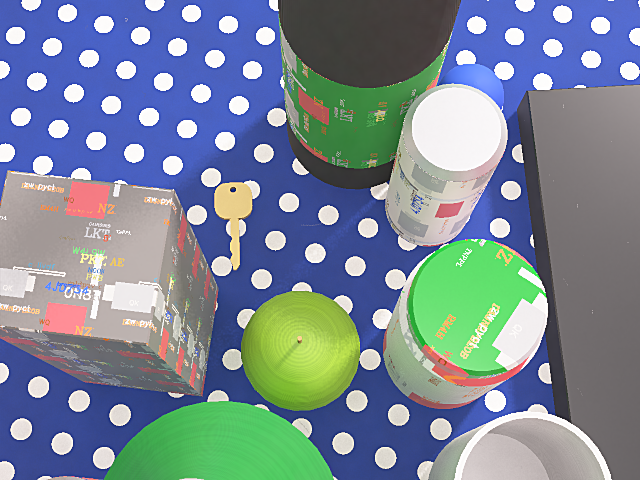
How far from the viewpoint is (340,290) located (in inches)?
23.36

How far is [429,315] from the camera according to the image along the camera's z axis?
447 millimetres

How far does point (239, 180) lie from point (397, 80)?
0.595 feet

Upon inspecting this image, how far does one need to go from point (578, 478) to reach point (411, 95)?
21.8 cm

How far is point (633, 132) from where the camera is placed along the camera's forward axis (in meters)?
0.589

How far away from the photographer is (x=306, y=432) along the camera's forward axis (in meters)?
0.570

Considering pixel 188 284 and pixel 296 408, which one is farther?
pixel 296 408

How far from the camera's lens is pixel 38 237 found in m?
0.398

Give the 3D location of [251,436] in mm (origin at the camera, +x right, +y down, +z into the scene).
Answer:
(-23, 66, 320)

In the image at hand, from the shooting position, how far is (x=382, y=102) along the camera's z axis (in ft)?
1.575

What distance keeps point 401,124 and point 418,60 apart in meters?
0.077

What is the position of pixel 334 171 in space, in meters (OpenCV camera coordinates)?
(0.009, -0.042, 0.585)

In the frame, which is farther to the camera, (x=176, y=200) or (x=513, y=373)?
(x=513, y=373)

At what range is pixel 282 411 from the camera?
0.573m

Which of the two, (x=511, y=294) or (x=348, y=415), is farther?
(x=348, y=415)

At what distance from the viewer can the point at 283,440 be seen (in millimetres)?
329

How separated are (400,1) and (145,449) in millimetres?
201

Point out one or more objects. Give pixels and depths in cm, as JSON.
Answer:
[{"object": "box", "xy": [105, 282], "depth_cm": 39.3}, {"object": "key", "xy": [233, 212], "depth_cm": 60.3}]
